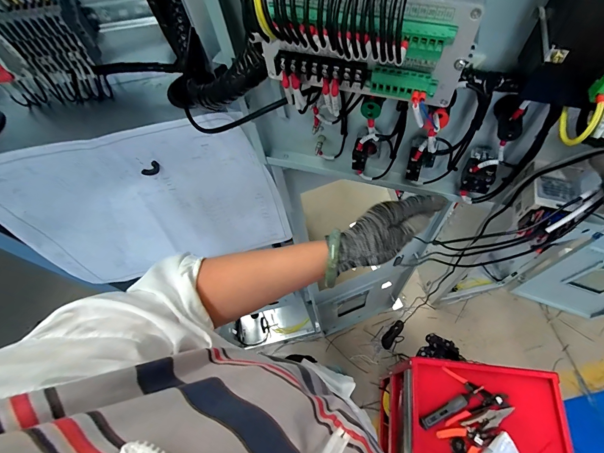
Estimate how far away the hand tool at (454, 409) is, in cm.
85.9
